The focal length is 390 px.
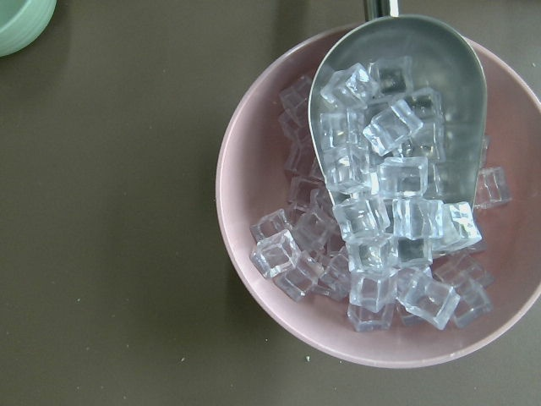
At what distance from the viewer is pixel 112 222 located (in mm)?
325

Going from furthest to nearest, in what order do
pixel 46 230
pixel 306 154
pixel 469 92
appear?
pixel 46 230 → pixel 306 154 → pixel 469 92

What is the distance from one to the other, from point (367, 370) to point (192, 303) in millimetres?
147

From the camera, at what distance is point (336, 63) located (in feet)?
0.744

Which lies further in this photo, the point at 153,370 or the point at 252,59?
the point at 252,59

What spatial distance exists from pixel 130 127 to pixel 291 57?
167 mm

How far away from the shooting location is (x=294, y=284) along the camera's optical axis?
0.257 metres

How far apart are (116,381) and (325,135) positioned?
25.2 centimetres

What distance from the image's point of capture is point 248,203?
0.267 m

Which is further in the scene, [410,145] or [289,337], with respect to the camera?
[289,337]

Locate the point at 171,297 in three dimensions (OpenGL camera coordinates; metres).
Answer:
(-0.081, -0.077, -0.316)

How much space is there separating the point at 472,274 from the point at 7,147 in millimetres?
375

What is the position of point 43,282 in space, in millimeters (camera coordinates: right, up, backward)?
(-188, -67, -322)

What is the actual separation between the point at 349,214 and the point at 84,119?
0.245 meters

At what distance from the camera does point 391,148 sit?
229 millimetres

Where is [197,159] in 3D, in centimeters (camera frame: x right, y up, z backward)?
(-6.2, 3.6, -32.9)

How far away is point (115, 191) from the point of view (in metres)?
0.328

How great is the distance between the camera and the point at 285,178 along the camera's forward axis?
30.7 cm

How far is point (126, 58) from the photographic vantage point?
13.44 inches

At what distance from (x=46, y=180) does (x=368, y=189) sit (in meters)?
0.268

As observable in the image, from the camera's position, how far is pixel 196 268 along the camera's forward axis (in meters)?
0.318

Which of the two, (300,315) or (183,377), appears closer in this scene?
(300,315)

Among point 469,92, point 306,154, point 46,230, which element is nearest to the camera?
point 469,92
